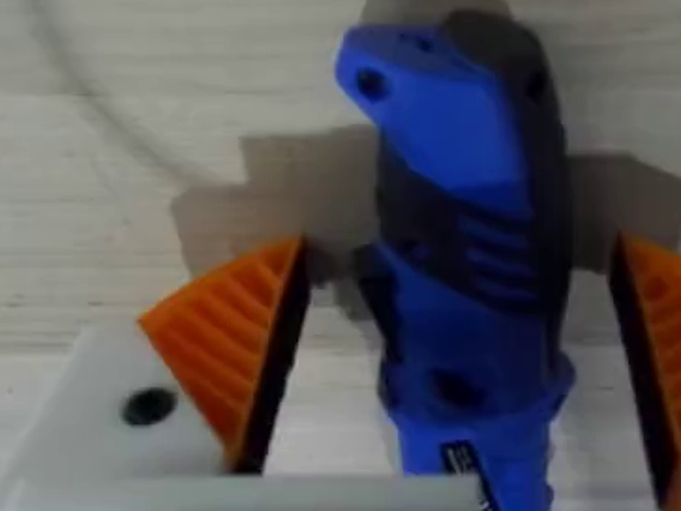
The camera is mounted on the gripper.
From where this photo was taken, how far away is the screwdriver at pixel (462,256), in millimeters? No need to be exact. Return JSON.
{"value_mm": 154}

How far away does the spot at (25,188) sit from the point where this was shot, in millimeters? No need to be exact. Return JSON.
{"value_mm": 200}

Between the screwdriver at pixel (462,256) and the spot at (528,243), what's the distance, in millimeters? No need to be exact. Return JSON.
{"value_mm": 15}

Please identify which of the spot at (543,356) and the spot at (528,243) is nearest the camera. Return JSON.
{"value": "spot at (528,243)"}

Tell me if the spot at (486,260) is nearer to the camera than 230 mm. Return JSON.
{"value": true}

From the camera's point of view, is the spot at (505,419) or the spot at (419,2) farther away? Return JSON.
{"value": "spot at (505,419)"}

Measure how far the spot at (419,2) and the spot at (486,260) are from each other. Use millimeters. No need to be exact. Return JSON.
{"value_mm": 62}

